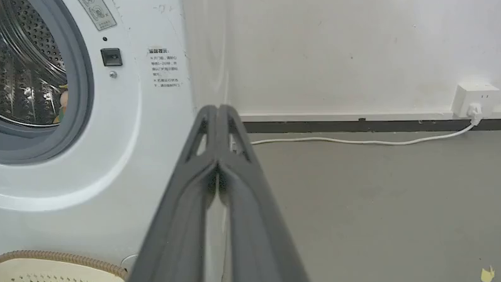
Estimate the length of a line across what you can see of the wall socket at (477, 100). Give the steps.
True span ≈ 11.6 cm
Edges: (454, 100), (498, 100)
Span in the image = 498 - 454 = 44 px
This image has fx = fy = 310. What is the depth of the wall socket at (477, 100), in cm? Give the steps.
Depth = focal length × true span / span in the image = 310 × 11.6 / 44 = 81.7 cm
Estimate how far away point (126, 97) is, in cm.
38.8
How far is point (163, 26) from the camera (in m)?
0.321
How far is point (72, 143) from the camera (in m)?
0.444
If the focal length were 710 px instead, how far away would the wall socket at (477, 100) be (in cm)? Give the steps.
Depth = focal length × true span / span in the image = 710 × 11.6 / 44 = 187.2 cm
